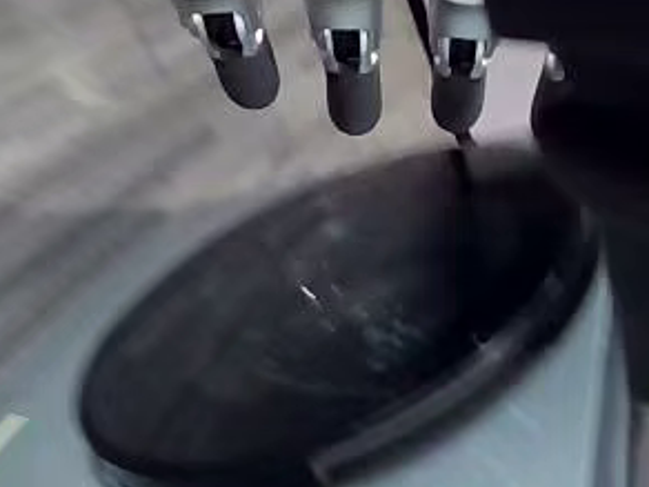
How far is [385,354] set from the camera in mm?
389

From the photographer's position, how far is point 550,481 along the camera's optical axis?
0.281 meters

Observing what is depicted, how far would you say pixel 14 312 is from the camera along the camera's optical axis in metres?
0.758

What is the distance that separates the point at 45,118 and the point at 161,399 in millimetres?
478

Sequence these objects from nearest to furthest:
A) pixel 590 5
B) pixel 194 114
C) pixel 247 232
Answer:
pixel 590 5, pixel 247 232, pixel 194 114

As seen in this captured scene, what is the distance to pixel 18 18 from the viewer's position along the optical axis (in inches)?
31.61

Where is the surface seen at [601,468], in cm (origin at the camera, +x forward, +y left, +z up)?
(27.3, -11.8, -9.6)

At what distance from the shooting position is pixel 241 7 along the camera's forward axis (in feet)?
0.488

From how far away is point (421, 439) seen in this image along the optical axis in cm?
33.6

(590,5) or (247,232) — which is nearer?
(590,5)

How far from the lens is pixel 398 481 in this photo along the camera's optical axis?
0.322 meters

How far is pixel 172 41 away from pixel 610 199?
39.02 inches

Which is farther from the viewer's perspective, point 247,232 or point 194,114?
point 194,114

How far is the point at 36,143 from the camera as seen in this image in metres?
0.802

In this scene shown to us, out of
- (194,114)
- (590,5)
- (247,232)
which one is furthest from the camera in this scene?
(194,114)

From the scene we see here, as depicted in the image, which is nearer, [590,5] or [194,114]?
[590,5]

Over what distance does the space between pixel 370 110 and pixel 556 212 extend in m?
0.277

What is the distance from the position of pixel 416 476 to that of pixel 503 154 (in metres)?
0.308

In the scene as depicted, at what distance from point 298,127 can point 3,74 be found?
52.4 cm

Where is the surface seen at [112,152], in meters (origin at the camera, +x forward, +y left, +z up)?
(0.883, 0.260, 0.113)

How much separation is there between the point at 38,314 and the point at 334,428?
523mm

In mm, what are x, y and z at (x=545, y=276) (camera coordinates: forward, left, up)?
(379, -130, -20)

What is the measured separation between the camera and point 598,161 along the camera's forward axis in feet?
0.209
